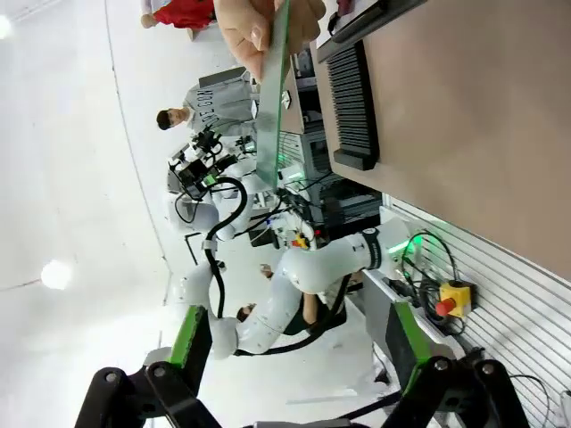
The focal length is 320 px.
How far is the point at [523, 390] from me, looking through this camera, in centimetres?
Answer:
53.5 centimetres
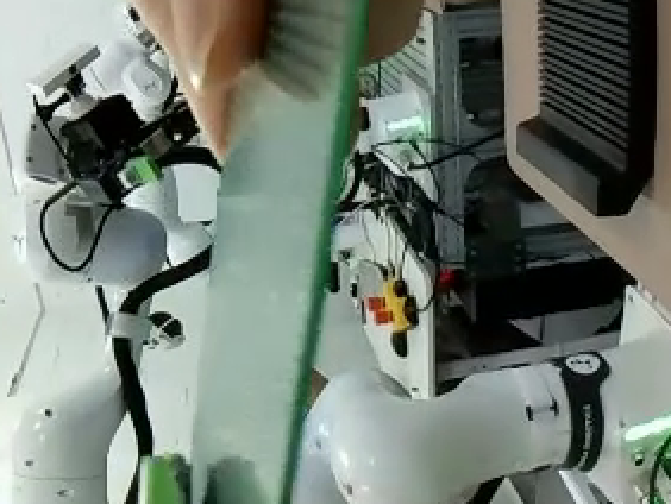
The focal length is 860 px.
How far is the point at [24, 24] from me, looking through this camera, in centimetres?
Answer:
428.1 centimetres
